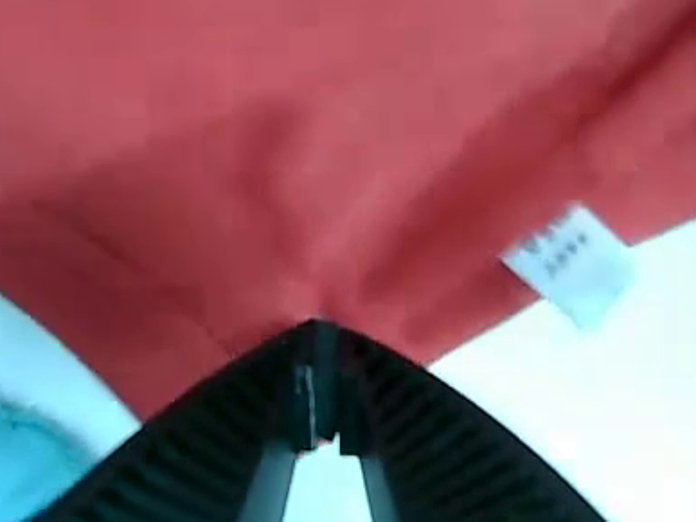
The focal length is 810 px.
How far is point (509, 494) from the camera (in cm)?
9.1
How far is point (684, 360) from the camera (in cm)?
14.8
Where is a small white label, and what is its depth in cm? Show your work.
Pixel: (571, 261)
Opposite edges: (544, 297), (605, 227)
Apparent size = sqrt((605 - 544)**2 + (297 - 227)**2) = 93 px
Actual size ~ 1.6 cm
Depth = focal length * actual size / apparent size = 810 * 1.6 / 93 = 13.9 cm
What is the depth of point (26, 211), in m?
0.13
